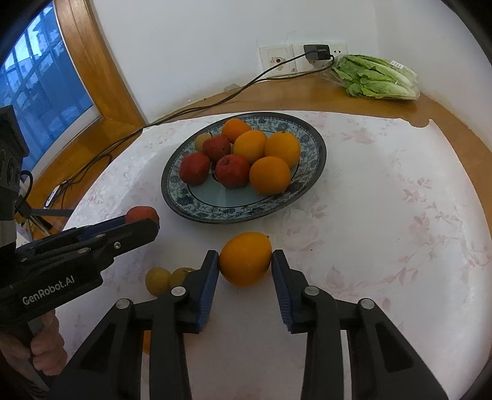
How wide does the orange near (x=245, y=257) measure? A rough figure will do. 4 cm
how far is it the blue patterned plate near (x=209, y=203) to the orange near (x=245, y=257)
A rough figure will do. 8 cm
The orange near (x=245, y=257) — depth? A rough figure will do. 11 cm
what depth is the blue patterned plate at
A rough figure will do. 17 cm
